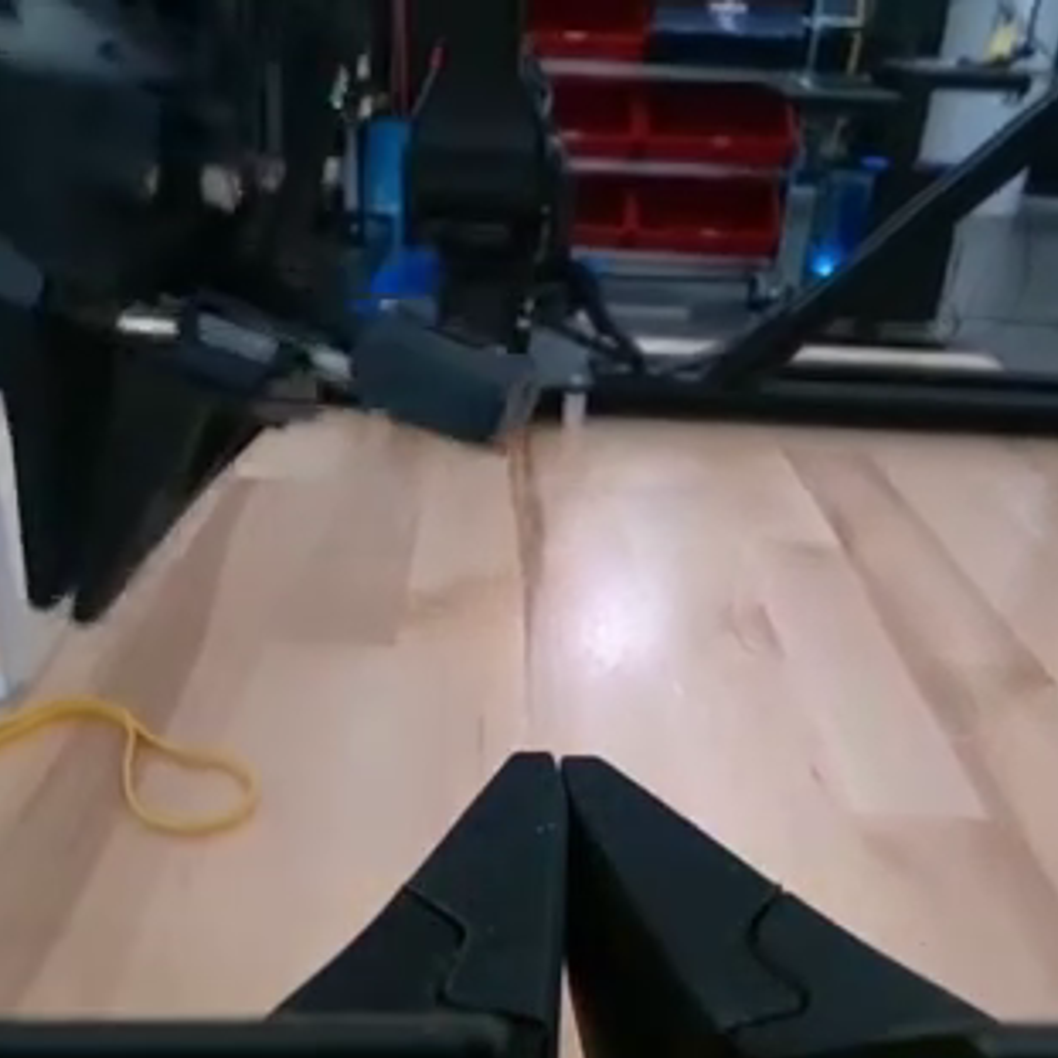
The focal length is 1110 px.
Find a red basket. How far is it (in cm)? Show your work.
Pixel: (719, 124)
Edge pixels: (644, 125), (794, 125)
Span in the image = 794 − 644 = 150 px
Actual span ≈ 45.0 cm
Depth = focal length × actual span ÷ span in the image = 1110 × 45.0 ÷ 150 = 333.0 cm
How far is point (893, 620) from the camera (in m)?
0.420
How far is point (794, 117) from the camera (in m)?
3.300
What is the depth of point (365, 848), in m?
0.293
